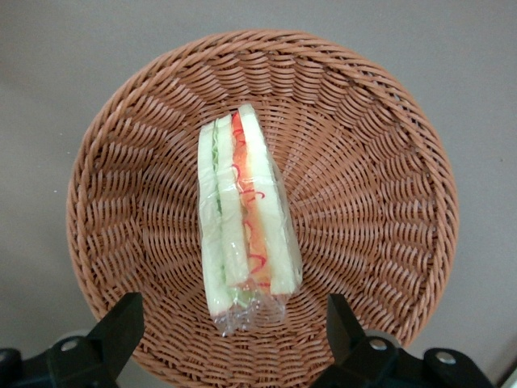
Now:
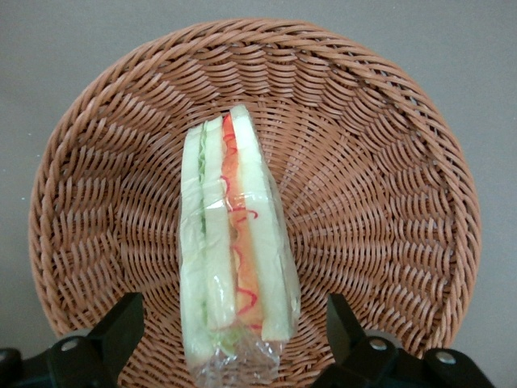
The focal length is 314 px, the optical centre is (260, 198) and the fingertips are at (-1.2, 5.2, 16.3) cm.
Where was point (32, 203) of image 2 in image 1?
[70, 192]
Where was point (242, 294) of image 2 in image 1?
[254, 258]
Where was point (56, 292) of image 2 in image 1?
[90, 270]
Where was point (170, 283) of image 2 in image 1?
[187, 263]
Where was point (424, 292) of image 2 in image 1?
[412, 265]
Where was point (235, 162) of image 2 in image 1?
[244, 152]
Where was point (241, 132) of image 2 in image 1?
[249, 128]
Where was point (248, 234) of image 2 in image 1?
[257, 211]
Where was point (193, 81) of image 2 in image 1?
[205, 84]
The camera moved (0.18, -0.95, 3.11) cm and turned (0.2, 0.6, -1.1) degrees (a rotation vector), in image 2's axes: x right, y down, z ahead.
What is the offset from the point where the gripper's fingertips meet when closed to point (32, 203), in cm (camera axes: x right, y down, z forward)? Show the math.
Match in image 1: (70, 192)
Lens distortion: small
Corrected for the turn = (70, 192) rotated by (-0.2, -0.6, 1.1) degrees = (66, 189)
Parallax in x = 66 - 32 = 34 px
Pixels from centre = 66 - 260 = -194 px
Depth = (focal length · move right - pixels from centre · move ahead) / parallax = (314 · 0.18 - (-194) · 3.11) / 34 = (56.52 - (-603.34)) / 34 = 659.86 / 34 = 19.4 cm
Right of the camera = (x - centre x) · depth / focal length = (32 - 260) · 19.4 / 314 = -14.1 cm
Down from the camera = (y - centre y) · depth / focal length = (203 - 198) · 19.4 / 314 = 0.3 cm
Offset = (right, down, depth) - fingertips = (-14.1, 0.3, 19.4) - (-1.2, 5.2, 16.3) = (-12.9, -4.9, 3.1) cm
Between the fingers? no
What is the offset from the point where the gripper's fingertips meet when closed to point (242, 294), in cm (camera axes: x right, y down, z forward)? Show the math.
Match in image 1: (254, 258)
Lens distortion: small
Corrected for the turn = (254, 258) rotated by (-0.2, -0.6, 1.1) degrees = (250, 259)
Parallax in y = 259 - 294 = -35 px
Pixels from centre = 259 - 198 = 61 px
Depth = (focal length · move down - pixels from centre · move ahead) / parallax = (314 · (-0.95) - 61 · 3.11) / (-35) = (-298.3 - 189.71) / (-35) = -488.01 / (-35) = 13.9 cm
Right of the camera = (x - centre x) · depth / focal length = (242 - 260) · 13.9 / 314 = -0.8 cm
Down from the camera = (y - centre y) · depth / focal length = (294 - 198) · 13.9 / 314 = 4.2 cm
Offset = (right, down, depth) - fingertips = (-0.8, 4.2, 13.9) - (-1.2, 5.2, 16.3) = (0.4, -1.0, -2.4) cm
Between the fingers? maybe
